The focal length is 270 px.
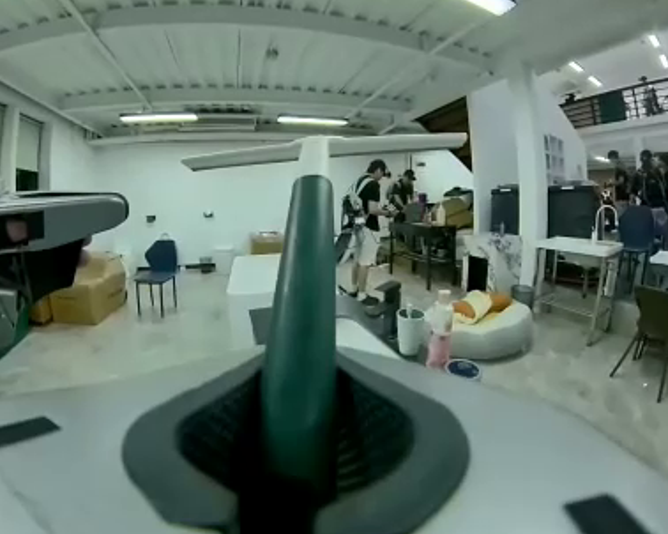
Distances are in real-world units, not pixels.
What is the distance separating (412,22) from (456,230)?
9.197ft

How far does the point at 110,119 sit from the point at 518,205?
678.8 cm

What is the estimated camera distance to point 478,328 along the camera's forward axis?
209.4 centimetres

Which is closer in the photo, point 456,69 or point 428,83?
point 456,69

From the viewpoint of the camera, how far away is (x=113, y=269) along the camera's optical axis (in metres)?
2.769

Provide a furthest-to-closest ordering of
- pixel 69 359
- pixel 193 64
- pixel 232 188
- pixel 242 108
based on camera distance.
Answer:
1. pixel 232 188
2. pixel 242 108
3. pixel 193 64
4. pixel 69 359

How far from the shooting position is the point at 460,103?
3.869 m

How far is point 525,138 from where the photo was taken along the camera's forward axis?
2467 mm

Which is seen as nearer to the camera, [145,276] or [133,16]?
[133,16]

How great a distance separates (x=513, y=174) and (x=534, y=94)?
4.349ft

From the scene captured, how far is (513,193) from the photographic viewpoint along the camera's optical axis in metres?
3.029

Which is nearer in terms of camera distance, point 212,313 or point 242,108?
point 212,313

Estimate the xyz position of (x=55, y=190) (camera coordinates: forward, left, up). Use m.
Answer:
(2.765, 4.309, 0.994)

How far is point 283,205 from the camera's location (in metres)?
5.459

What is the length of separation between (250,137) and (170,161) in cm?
172.9

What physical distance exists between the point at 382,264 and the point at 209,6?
16.333 feet

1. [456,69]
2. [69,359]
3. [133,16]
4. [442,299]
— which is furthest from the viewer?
[456,69]

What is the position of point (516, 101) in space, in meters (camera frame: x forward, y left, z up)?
(2.420, -2.159, 1.759)

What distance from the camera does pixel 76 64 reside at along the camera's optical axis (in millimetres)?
1720

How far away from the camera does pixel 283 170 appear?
208.01 inches

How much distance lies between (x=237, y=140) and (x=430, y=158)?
4289 mm

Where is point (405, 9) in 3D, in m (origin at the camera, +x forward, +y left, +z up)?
(1.766, -0.750, 2.307)

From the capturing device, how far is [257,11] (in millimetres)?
1602
